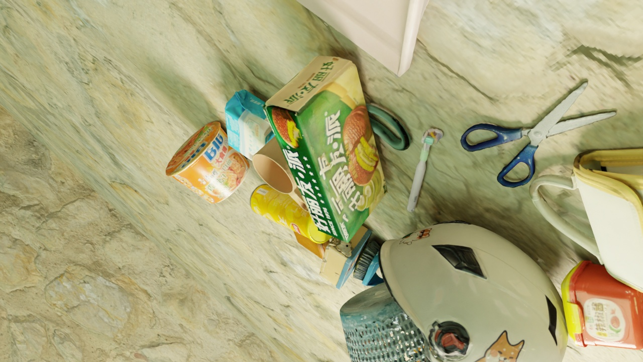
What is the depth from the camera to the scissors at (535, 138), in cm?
49.9
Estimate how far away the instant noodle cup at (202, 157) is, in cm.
95.7
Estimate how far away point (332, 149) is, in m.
0.594
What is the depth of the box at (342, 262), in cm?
92.4
